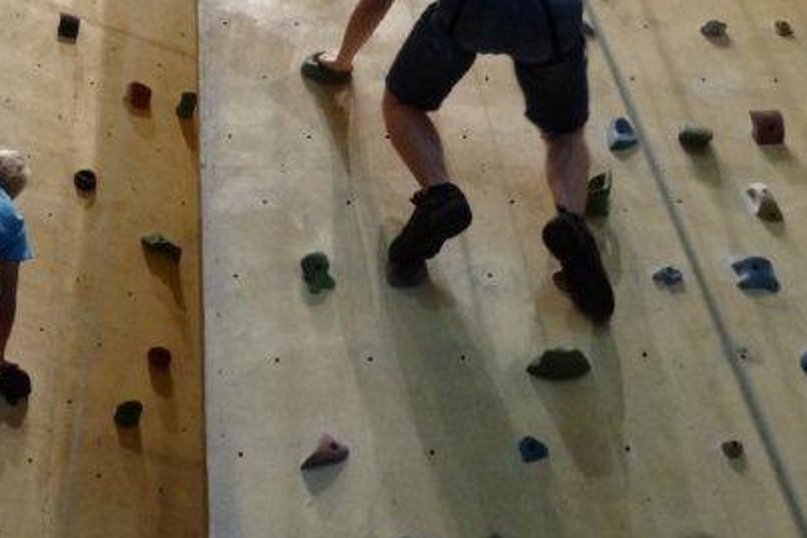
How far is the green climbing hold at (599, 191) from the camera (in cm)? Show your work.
Opposite edges: (601, 170), (597, 219)
True size ≈ 11.4 cm
Size in the image = √((601 − 597)² + (219 − 170)²) = 49 px
Focal length ≈ 1230 px
Distance from the camera = focal length × true size ÷ size in the image = 1230 × 11.4 ÷ 49 = 286.2 cm
